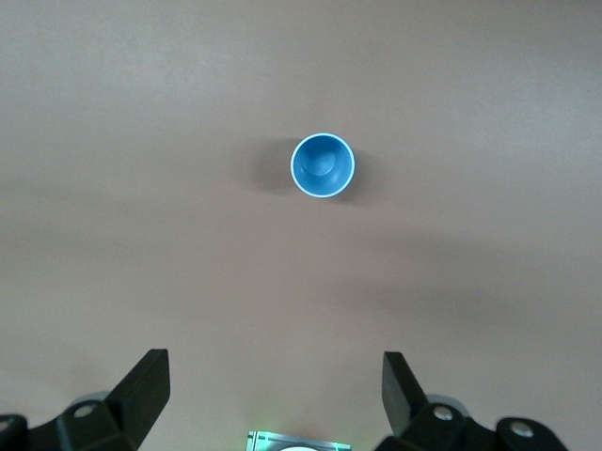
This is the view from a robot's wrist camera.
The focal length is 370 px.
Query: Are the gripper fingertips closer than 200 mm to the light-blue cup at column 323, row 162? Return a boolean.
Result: false
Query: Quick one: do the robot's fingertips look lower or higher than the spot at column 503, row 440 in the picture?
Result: higher
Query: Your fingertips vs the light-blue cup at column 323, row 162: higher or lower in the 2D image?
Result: lower
